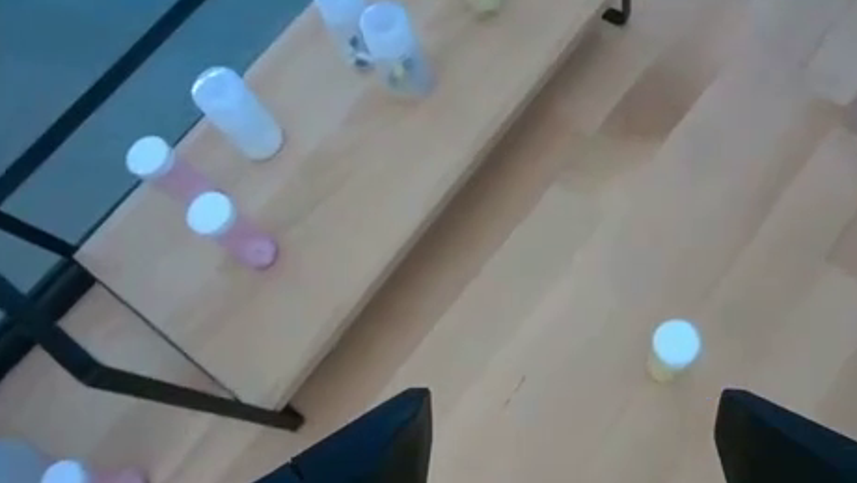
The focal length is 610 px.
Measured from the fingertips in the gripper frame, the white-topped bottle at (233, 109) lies 0.195 meters to the left, 0.052 meters up and 0.312 meters forward.
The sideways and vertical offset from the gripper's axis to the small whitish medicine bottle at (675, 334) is 0.078 meters to the right and 0.069 meters down.
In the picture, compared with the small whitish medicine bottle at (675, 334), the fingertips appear lower.
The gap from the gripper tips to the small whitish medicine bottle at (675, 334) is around 0.247 meters.
